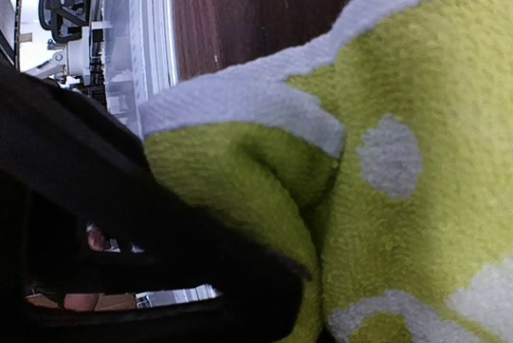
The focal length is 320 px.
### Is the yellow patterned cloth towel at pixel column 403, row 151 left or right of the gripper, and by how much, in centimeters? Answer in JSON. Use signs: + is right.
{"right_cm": 1.9}

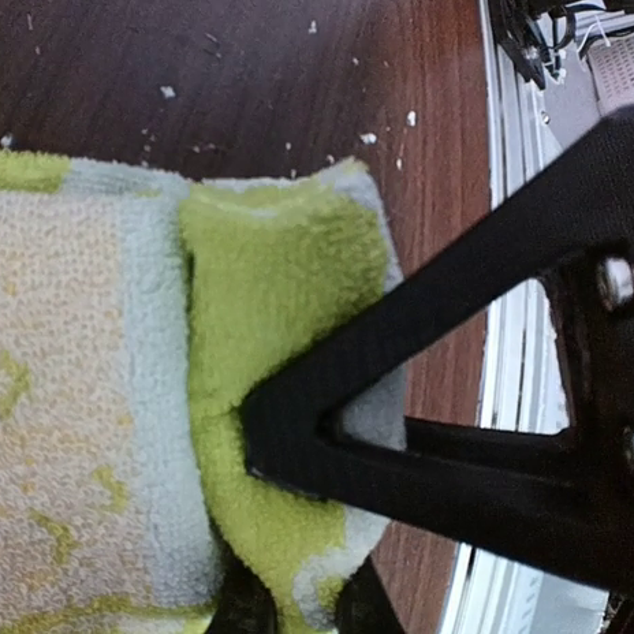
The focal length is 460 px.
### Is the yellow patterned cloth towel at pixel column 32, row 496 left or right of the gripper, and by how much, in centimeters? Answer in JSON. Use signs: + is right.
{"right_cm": -4.2}

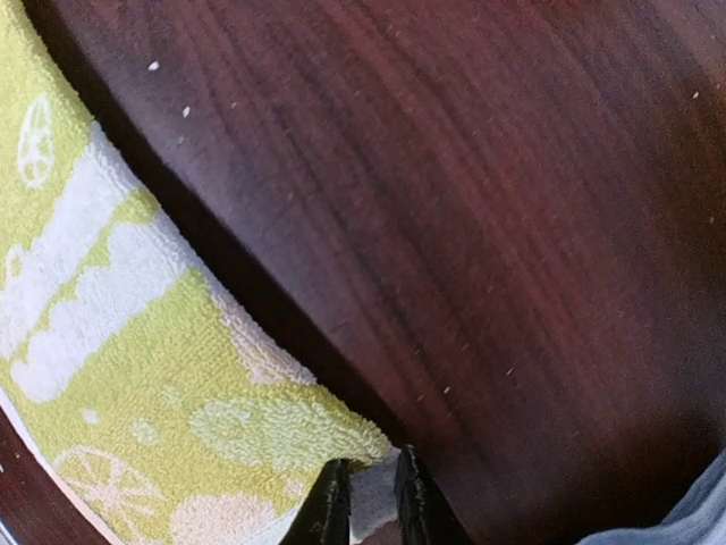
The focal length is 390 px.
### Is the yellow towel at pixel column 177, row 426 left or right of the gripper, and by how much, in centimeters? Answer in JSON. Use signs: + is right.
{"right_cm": -5.7}

